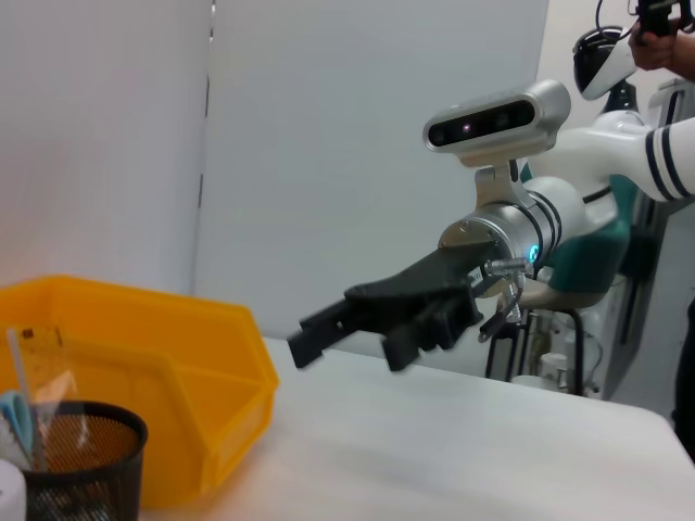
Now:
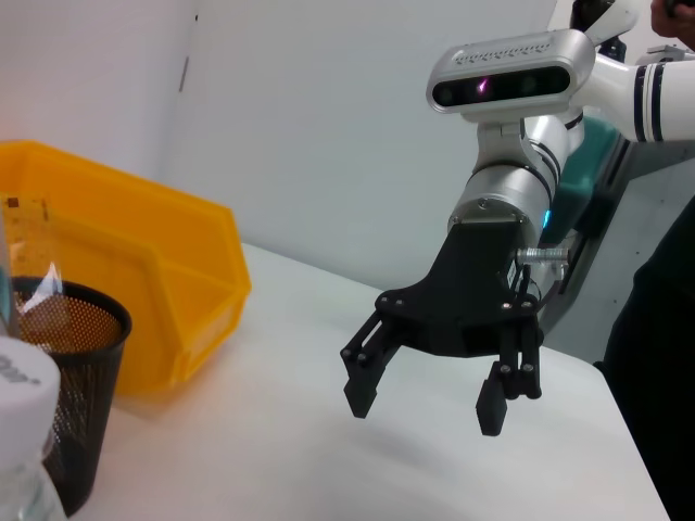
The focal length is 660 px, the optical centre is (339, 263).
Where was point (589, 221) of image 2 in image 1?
[634, 264]
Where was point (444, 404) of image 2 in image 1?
[495, 474]
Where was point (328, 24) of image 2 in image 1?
[324, 121]
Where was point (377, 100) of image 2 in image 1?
[383, 182]
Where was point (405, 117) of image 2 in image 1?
[413, 193]
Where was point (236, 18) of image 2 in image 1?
[239, 132]
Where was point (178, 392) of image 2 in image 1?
[215, 498]
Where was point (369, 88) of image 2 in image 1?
[373, 172]
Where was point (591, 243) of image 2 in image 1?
[643, 286]
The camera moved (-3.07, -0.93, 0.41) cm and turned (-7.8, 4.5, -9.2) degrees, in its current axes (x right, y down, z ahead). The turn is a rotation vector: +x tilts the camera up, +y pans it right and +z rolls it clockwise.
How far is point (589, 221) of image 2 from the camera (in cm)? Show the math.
Match in image 1: (634, 264)
Lens distortion: small
Without the rotation = (634, 264) rotated by (7.8, -4.5, 9.2) degrees = (578, 217)
Parallax in x = 578 - 589 = -11 px
Pixels from centre = 578 - 339 = 239 px
Depth = (focal length * move right - pixels from centre * move ahead) / parallax = (660 * (-3.07) - 239 * 0.41) / (-11) = (-2026.2 - 97.99) / (-11) = -2124.19 / (-11) = 193.1 cm
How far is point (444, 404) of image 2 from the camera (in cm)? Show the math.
Match in image 1: (495, 474)
Lens distortion: small
Without the rotation = (495, 474) rotated by (7.8, -4.5, 9.2) degrees = (410, 394)
Parallax in x = 410 - 444 = -34 px
Pixels from centre = 410 - 339 = 71 px
Depth = (focal length * move right - pixels from centre * move ahead) / parallax = (660 * (-3.07) - 71 * 0.41) / (-34) = (-2026.2 - 29.11) / (-34) = -2055.31 / (-34) = 60.5 cm
